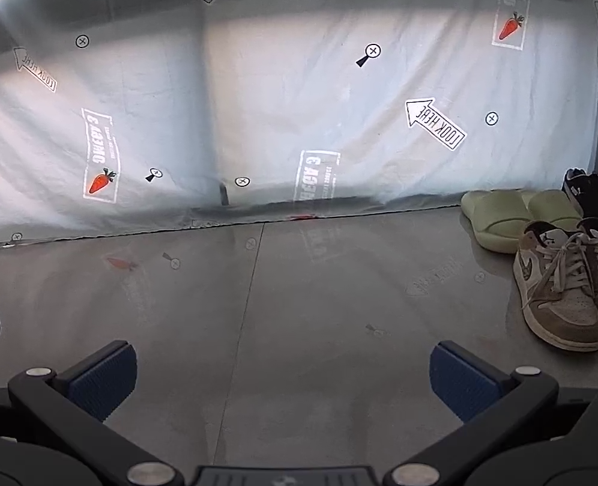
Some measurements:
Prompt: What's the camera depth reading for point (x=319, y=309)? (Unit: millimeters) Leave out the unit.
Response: 619

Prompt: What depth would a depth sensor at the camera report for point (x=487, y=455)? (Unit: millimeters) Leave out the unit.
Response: 63

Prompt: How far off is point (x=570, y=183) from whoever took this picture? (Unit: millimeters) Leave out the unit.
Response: 795

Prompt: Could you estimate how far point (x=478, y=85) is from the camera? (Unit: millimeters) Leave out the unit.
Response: 798

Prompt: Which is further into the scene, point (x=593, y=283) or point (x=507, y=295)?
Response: point (x=507, y=295)

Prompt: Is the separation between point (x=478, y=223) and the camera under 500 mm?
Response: No.

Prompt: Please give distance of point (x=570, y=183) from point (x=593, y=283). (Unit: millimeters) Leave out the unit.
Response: 378

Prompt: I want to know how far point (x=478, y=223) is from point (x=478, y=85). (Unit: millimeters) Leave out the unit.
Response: 279

